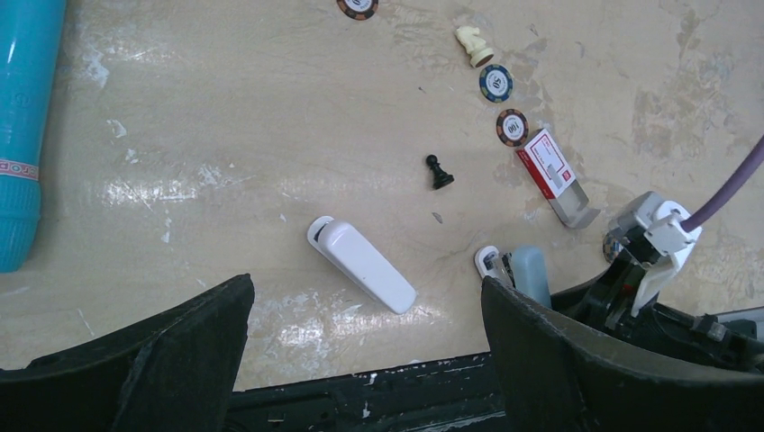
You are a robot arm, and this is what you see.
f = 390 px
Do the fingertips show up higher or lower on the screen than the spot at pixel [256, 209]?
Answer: Lower.
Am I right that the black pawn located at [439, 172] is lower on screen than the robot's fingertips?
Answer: No.
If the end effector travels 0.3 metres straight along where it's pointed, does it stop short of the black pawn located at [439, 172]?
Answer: No.
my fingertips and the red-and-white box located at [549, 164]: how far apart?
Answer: 0.327 metres.
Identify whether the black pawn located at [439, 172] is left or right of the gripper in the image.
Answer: Right.
